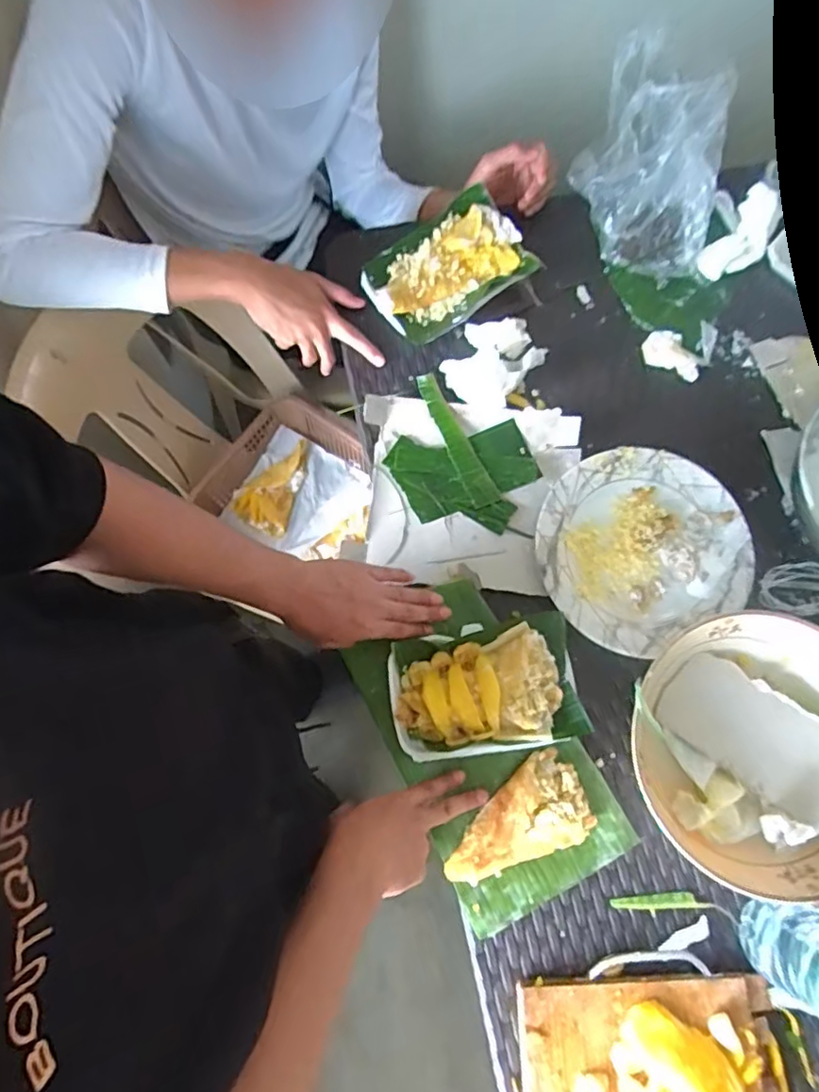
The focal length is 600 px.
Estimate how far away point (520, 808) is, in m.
0.57
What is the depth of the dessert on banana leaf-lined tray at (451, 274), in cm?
71.8
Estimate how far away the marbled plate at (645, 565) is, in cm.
64.5
